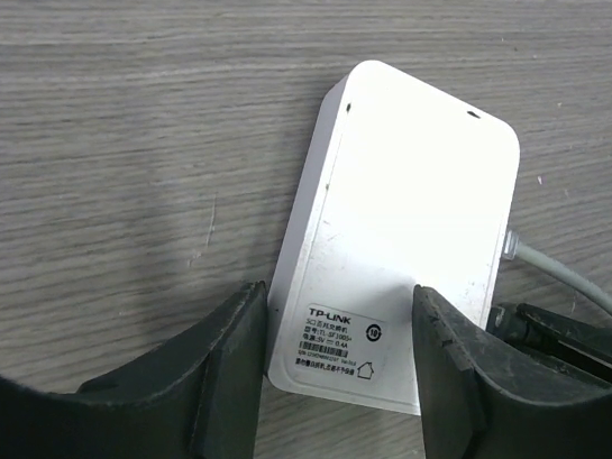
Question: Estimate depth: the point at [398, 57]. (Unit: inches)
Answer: 7.0in

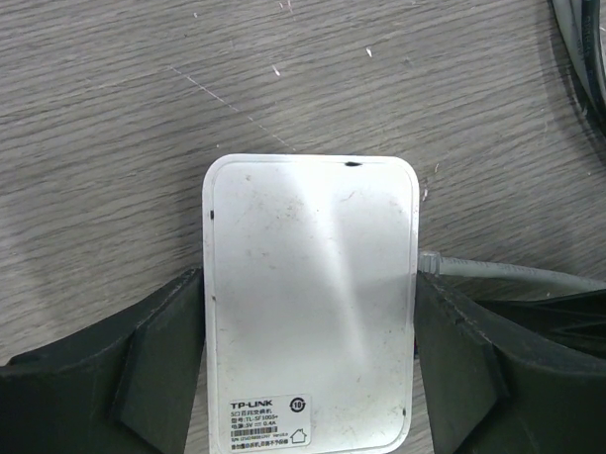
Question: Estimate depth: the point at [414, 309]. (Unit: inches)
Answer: 5.6in

